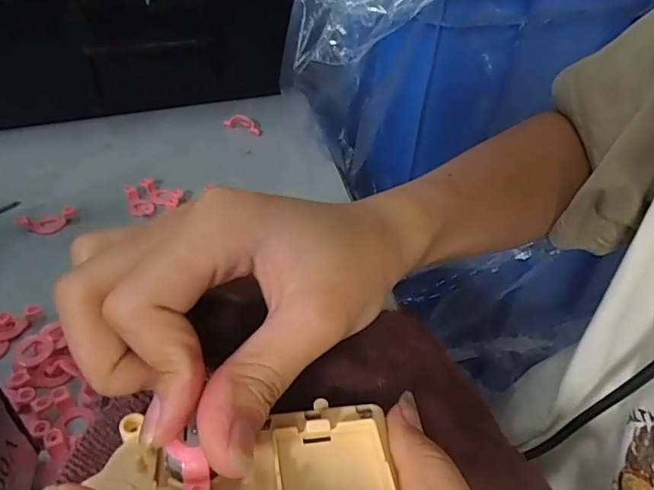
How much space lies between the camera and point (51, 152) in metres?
0.40

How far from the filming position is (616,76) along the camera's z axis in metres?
0.27

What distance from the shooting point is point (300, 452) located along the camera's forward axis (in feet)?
0.48

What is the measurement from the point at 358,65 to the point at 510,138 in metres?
0.15

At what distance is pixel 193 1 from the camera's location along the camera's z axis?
0.38 meters

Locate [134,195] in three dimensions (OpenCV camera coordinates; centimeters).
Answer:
(-13.3, -3.4, 34.3)

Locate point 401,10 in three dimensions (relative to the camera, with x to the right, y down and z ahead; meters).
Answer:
(0.049, -0.154, 0.325)

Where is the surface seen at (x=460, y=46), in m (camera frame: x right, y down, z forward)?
(0.098, -0.145, 0.362)

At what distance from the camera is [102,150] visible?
402mm

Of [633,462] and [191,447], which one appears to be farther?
[633,462]

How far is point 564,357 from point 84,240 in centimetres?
68.6

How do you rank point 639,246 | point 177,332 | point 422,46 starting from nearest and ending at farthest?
point 177,332 < point 639,246 < point 422,46

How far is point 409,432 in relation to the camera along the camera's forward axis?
150 mm

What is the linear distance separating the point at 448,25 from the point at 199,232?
27.8cm

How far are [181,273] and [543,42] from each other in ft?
1.19

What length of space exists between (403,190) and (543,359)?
0.57 m

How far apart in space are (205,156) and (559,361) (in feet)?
1.83

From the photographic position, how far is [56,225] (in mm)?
323

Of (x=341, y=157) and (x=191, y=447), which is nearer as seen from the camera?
(x=191, y=447)

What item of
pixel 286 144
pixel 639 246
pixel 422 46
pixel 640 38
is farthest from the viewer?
pixel 286 144

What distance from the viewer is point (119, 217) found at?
1.104 ft

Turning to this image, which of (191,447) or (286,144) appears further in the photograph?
(286,144)

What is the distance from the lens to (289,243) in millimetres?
148
